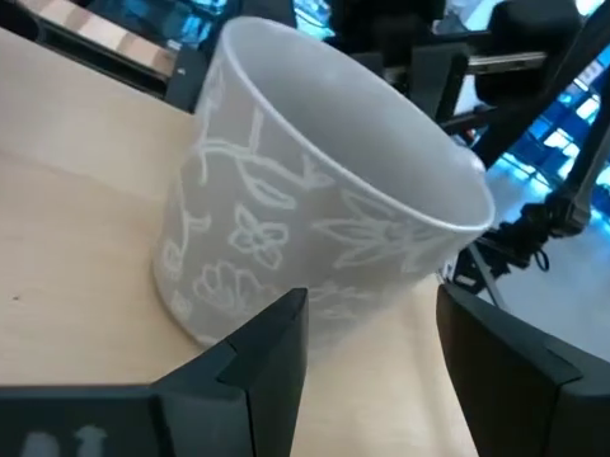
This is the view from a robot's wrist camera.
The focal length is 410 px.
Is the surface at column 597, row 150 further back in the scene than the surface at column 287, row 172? Yes
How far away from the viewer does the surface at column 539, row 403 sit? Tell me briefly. The surface at column 539, row 403 appears at a camera distance of 6 cm.
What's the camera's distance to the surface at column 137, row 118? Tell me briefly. The surface at column 137, row 118 appears at a camera distance of 22 cm.
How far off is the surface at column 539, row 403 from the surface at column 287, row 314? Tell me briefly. Straight-line distance, the surface at column 287, row 314 to the surface at column 539, row 403: 5 cm.
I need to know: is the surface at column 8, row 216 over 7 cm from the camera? Yes
